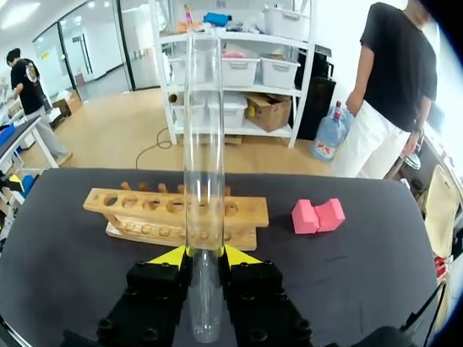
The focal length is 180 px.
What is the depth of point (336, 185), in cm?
31.9
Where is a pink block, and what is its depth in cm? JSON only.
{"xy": [304, 217], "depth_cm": 23.6}
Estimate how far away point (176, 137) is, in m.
1.658
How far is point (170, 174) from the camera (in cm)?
35.0
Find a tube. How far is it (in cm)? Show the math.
Location: (203, 131)
Endpoints: (185, 187), (224, 187)
Size in the image = 224 - 185 = 39 px
Physical size ≈ 2.0 cm
Depth = focal length * physical size / size in the image = 180 * 2.0 / 39 = 9.2 cm
